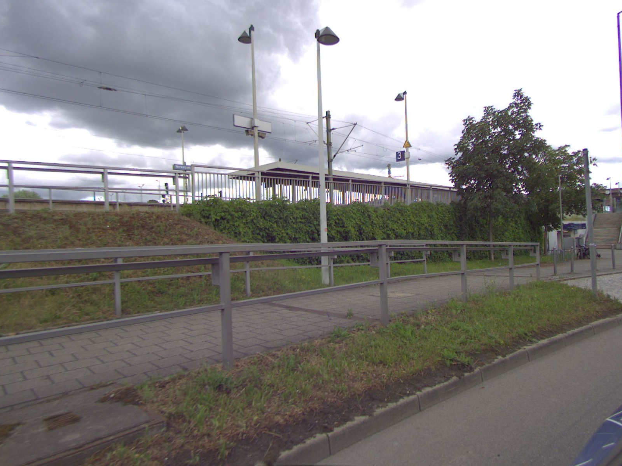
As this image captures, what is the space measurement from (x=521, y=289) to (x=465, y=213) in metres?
15.2

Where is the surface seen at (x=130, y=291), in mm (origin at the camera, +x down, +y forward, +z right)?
(949, 6564, -3072)

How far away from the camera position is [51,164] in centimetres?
822

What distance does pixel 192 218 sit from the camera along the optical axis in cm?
994

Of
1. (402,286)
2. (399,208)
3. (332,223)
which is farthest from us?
(399,208)

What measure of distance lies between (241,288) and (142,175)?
4.27 metres

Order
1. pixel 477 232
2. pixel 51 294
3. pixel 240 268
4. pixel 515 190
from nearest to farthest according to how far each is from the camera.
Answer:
pixel 51 294
pixel 240 268
pixel 515 190
pixel 477 232

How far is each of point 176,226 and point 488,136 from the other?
19314 millimetres

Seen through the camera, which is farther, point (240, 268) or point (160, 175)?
point (160, 175)

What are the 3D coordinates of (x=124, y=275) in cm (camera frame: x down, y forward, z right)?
(73, 682, -329)

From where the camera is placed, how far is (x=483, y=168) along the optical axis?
2002 cm

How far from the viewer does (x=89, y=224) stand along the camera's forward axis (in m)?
7.81

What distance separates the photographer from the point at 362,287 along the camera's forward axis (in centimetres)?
914

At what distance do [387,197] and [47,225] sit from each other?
13.4 metres

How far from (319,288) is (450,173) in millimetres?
15358

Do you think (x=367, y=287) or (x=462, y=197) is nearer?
(x=367, y=287)

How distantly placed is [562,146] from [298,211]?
26647 mm

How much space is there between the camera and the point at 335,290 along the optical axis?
8597 millimetres

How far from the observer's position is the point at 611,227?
49.9 m

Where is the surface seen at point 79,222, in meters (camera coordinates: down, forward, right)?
(-0.20, 7.79, -4.69)

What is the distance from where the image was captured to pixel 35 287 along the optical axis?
232 inches

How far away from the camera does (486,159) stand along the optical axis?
2033 centimetres

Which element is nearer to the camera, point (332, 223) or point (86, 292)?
point (86, 292)
